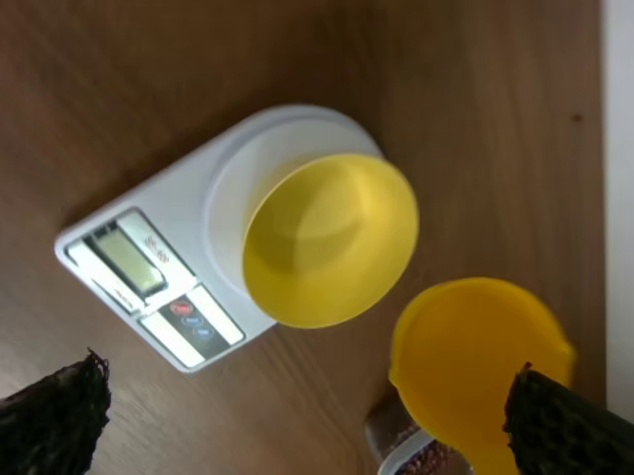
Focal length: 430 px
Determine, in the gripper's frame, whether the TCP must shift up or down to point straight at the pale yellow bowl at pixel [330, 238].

down

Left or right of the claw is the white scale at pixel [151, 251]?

left

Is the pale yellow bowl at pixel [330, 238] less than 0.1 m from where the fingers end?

no

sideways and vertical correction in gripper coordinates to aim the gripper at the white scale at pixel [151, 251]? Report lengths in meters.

0.110 m left, 0.062 m down

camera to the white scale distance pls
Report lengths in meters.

around 0.287 m

